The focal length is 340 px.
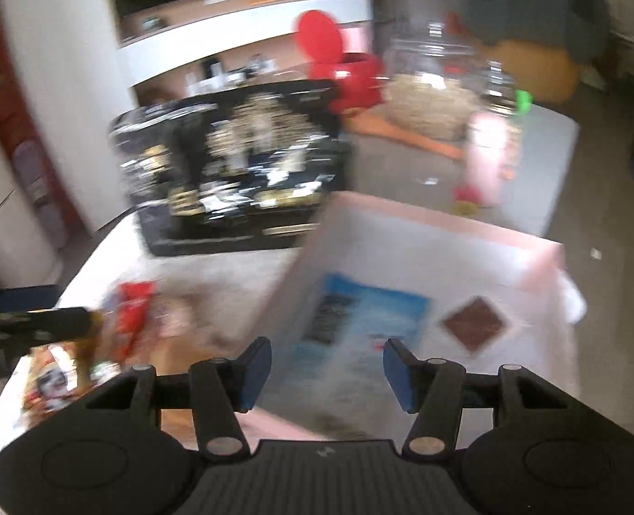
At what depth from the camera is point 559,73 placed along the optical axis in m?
1.176

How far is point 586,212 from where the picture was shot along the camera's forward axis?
1.132 meters

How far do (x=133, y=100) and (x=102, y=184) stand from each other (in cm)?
41.7

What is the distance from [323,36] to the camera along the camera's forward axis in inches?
33.63

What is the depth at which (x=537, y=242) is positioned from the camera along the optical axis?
0.238 metres

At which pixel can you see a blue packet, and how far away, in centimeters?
(368,320), 26.8 centimeters

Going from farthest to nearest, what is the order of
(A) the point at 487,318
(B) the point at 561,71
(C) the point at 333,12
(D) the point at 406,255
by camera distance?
(C) the point at 333,12 → (B) the point at 561,71 → (D) the point at 406,255 → (A) the point at 487,318

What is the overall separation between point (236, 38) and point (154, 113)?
5.389 ft

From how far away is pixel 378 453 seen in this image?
0.053 metres

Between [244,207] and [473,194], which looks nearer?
[244,207]

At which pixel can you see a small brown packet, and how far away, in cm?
(476, 322), 26.3 cm

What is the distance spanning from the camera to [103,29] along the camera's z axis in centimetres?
100.4

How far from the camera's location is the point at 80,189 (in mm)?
1296

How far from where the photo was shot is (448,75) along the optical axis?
0.701m

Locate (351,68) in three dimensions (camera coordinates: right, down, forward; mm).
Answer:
(100, -562, 915)

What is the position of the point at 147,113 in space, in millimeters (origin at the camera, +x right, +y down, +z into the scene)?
(-163, -138, 282)

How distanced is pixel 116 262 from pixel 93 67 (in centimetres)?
127.8

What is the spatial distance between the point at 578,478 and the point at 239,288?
12.31 inches
